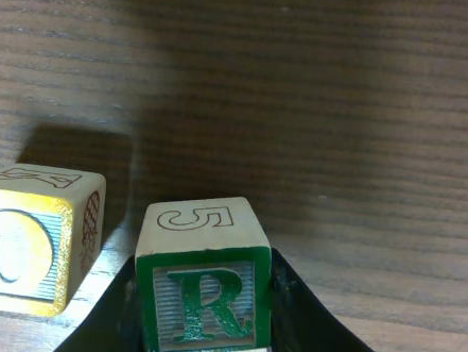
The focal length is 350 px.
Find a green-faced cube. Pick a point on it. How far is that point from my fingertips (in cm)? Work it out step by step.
Where the fingertips would meet: pixel (195, 285), depth ≈ 9.5 cm
Green-faced cube: pixel (203, 250), depth ≈ 7.7 cm
Ahead = object depth - fingertip depth = 7.7 - 9.5 = -1.8 cm
Right of the fingertips ≈ 0.2 cm
Down from the fingertips ≈ -1.5 cm
Straight-line distance = √(ahead² + right² + down²) = √((-1.8)² + 0.2² + (-1.5)²) = 2.4 cm
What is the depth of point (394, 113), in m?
0.11
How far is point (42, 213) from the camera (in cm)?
7.9
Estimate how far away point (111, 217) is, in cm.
11.0
